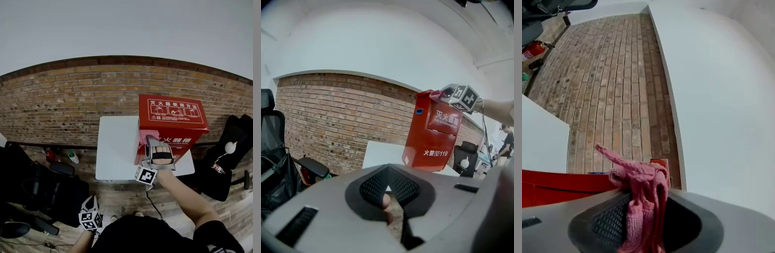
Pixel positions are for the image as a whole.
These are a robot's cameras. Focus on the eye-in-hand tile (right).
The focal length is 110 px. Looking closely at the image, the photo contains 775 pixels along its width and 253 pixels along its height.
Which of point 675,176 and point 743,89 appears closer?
point 675,176

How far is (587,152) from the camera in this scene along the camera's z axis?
2.061 feet

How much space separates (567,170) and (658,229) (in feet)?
2.454

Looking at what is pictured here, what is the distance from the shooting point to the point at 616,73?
859 mm

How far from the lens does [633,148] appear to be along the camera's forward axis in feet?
2.131

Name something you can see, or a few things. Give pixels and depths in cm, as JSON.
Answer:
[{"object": "pink cloth", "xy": [639, 197], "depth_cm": 8.2}]

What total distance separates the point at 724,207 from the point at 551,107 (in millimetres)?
1104

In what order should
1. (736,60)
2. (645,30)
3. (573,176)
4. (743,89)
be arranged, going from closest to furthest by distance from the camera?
1. (573,176)
2. (743,89)
3. (736,60)
4. (645,30)

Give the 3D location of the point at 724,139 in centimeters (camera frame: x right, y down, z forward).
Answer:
(42.0, 7.1, 54.1)

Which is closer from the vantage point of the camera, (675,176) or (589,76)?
(675,176)

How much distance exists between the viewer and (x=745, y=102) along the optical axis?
2.115 ft

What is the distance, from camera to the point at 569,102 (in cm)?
75.3

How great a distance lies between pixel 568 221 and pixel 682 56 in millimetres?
983

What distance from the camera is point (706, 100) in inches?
24.63

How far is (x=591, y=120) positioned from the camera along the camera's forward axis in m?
0.705

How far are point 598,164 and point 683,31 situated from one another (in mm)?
1418

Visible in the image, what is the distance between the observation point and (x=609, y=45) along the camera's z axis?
3.345 ft

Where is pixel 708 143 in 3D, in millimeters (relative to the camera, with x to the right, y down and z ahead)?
(312, 84, 533)
